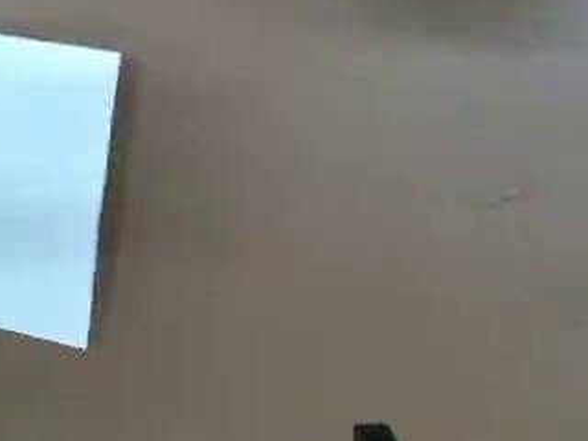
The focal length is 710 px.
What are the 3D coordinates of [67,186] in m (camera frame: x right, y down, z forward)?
(-0.156, -0.023, 0.475)

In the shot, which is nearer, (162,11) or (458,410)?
(162,11)

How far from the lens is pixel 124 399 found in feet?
1.685

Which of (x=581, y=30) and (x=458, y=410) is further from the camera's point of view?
(x=458, y=410)

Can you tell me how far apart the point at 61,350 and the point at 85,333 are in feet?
0.078

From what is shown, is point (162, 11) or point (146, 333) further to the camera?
point (146, 333)

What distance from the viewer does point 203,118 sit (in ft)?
1.542

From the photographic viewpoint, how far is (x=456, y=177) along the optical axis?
0.483 m

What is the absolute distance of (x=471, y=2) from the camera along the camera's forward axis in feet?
1.501

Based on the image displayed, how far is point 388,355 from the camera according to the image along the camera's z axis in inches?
20.04

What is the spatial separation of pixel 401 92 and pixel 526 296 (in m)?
0.162

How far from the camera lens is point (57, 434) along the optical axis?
0.519m

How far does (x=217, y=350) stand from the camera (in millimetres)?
506

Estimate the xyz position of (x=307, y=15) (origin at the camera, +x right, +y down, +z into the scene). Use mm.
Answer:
(8, -132, 457)

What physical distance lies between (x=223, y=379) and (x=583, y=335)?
247 mm

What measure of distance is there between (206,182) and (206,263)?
0.187ft

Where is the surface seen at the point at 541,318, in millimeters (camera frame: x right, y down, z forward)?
(164, 66, 505)

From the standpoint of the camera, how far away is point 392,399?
51.6 cm

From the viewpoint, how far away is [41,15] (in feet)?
1.481

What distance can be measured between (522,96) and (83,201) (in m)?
0.298

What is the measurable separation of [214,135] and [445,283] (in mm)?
186
